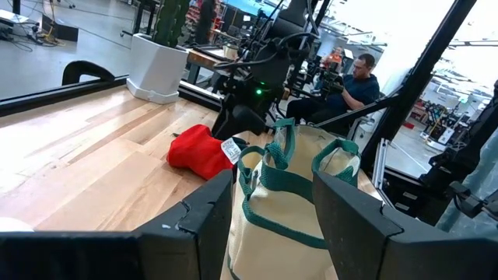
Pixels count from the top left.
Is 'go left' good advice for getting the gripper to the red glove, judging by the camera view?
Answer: Yes.
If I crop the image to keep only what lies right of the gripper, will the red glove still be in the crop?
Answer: No.
